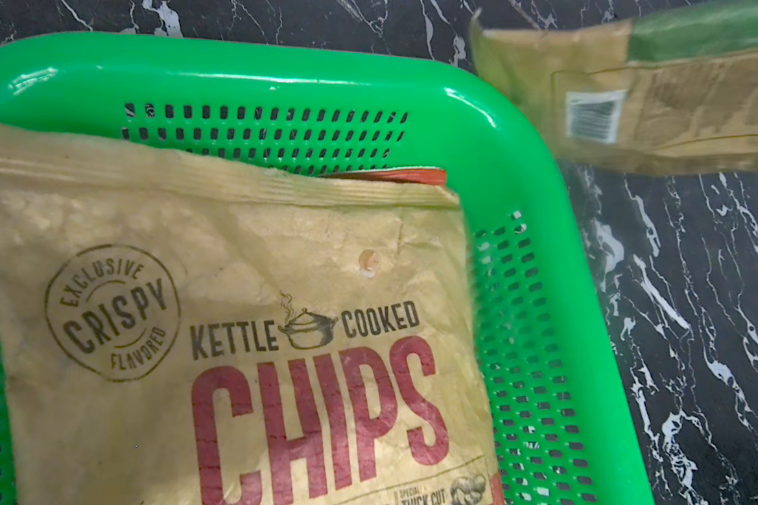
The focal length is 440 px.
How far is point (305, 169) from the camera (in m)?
0.224
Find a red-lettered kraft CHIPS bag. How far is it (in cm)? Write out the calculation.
Location: (234, 315)
Edges: (12, 439), (480, 378)
Size in the image = √((480 − 12)² + (439 − 378)²) = 472 px
Actual size ≈ 18.6 cm
Depth = focal length × actual size / size in the image = 440 × 18.6 / 472 = 17.3 cm
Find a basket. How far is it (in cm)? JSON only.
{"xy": [139, 88], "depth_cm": 16.6}
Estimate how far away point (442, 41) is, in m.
0.347
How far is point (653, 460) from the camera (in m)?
0.323
